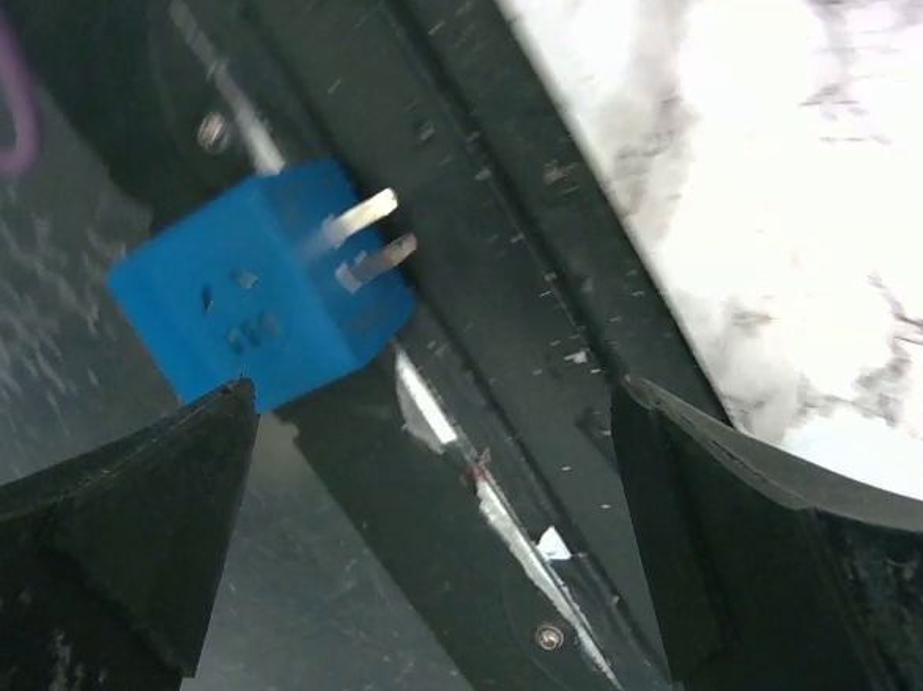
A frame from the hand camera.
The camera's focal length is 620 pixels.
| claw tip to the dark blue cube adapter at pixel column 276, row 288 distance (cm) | 5.4 |
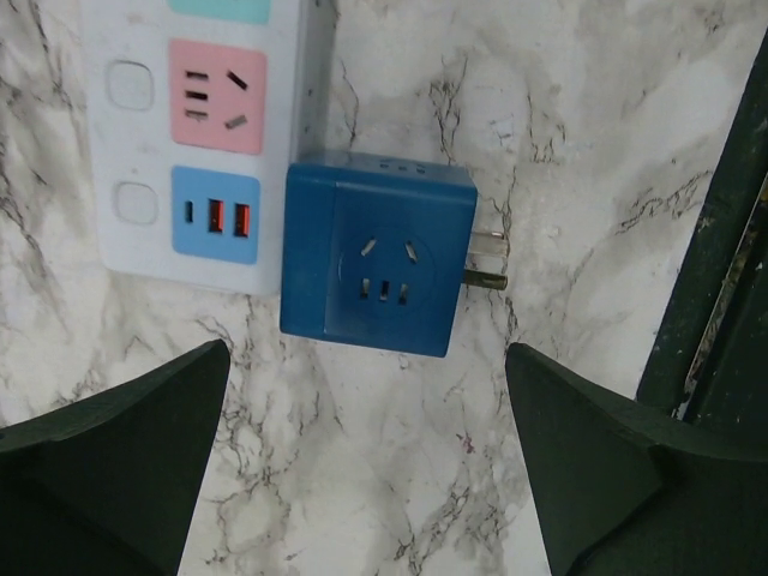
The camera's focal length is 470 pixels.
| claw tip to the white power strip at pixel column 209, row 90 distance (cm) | 10.5 |
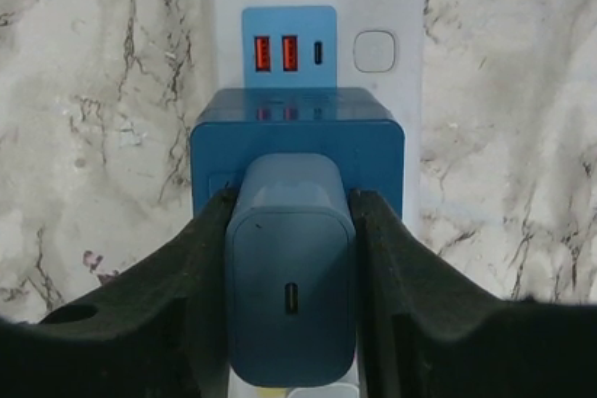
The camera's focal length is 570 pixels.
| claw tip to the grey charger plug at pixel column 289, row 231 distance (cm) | 4.0 |
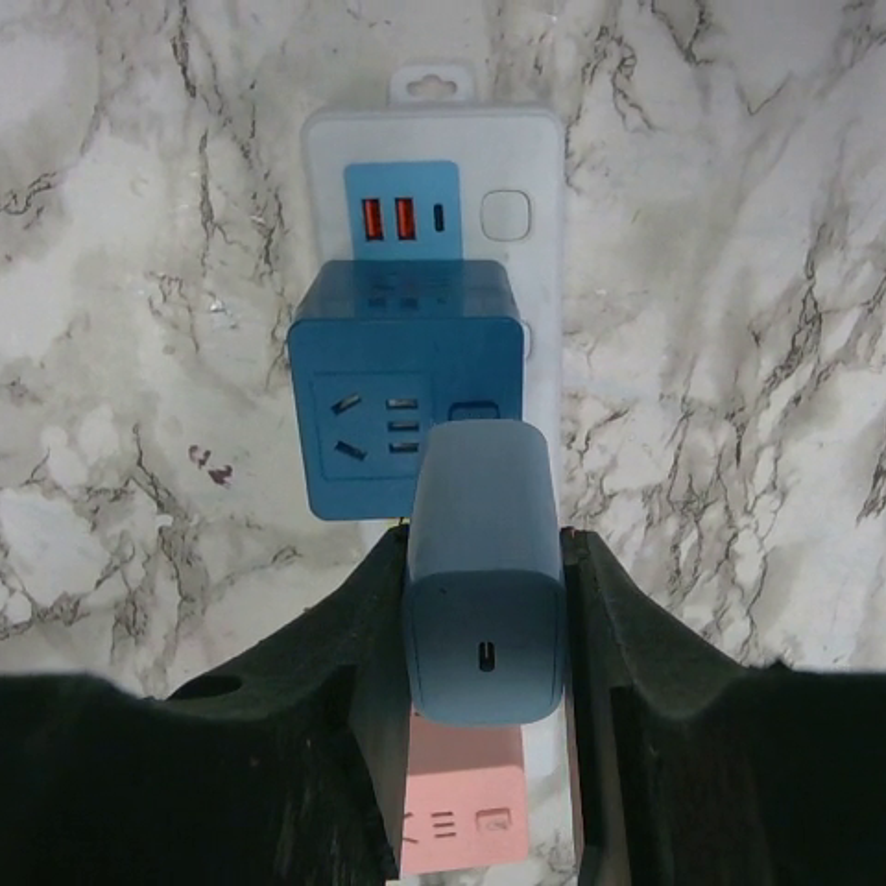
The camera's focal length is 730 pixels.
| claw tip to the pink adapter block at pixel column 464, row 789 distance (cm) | 15.4 |
